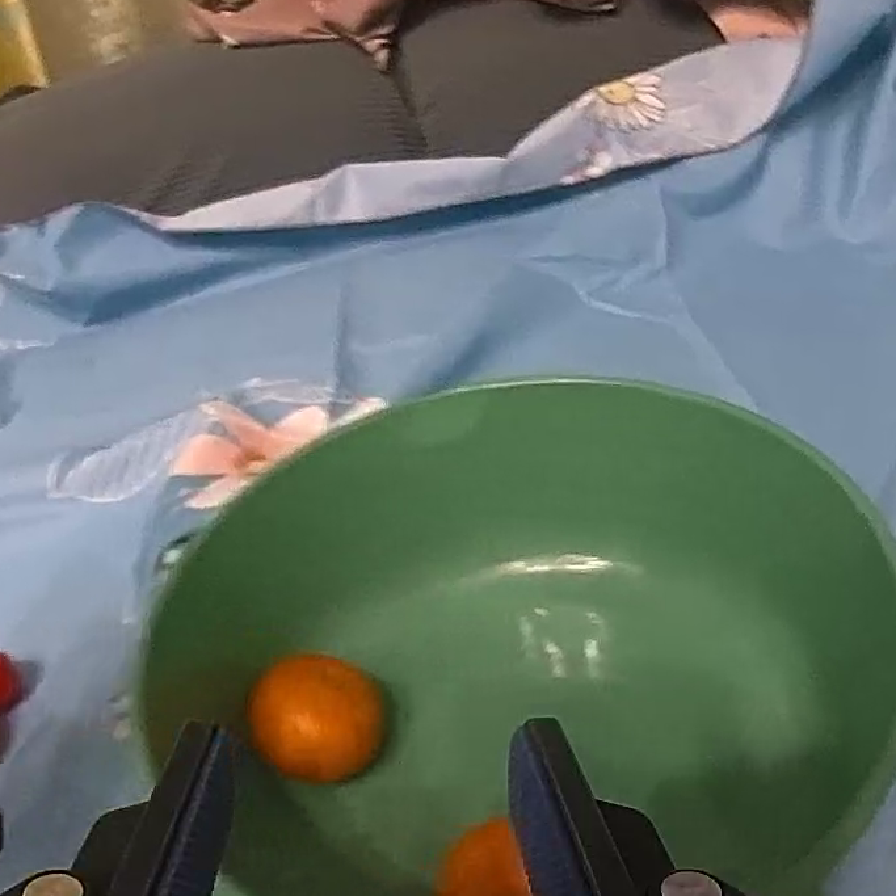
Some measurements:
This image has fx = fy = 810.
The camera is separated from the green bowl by 27.5 cm.
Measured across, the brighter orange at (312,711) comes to 4.3 cm.
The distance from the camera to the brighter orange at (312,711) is 24.1 cm.
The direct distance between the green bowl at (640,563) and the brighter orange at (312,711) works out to 12.5 cm.
